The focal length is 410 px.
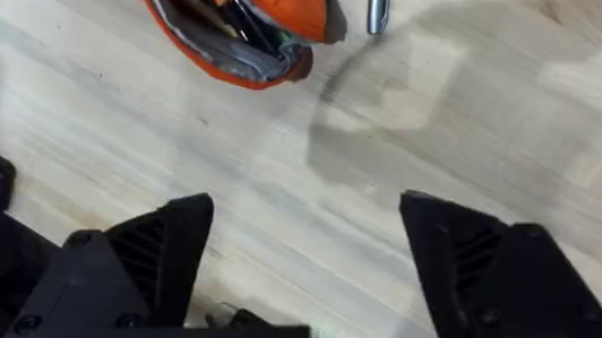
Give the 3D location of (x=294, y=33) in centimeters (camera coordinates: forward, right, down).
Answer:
(28.0, -0.4, -9.2)

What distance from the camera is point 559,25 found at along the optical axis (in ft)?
0.975

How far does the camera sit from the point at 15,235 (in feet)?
5.649

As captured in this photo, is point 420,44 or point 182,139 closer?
point 420,44

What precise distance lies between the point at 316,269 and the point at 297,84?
18.4 cm

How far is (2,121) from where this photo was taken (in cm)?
45.6

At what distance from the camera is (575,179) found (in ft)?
1.072

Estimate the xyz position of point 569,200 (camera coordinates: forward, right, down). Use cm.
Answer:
(33.3, 21.7, 2.6)

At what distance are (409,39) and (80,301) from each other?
0.291m

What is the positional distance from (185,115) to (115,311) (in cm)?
30.4

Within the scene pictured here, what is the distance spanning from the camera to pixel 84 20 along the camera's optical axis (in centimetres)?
39.2

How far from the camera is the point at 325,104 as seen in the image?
35.9cm

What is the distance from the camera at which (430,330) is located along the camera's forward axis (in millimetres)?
404

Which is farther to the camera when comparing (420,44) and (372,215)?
(372,215)

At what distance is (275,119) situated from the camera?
37.5 centimetres

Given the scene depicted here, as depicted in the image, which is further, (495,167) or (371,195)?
(371,195)

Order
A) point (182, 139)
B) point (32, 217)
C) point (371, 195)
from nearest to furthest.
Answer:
point (371, 195) < point (182, 139) < point (32, 217)

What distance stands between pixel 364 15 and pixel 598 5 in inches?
6.36

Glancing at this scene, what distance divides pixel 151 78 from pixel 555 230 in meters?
0.383

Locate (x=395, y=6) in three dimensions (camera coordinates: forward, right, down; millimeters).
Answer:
(320, 73, -126)

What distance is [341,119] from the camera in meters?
0.359

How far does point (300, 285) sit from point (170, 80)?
23.9cm

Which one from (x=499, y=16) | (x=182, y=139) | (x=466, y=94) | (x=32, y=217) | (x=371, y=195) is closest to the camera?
(x=499, y=16)
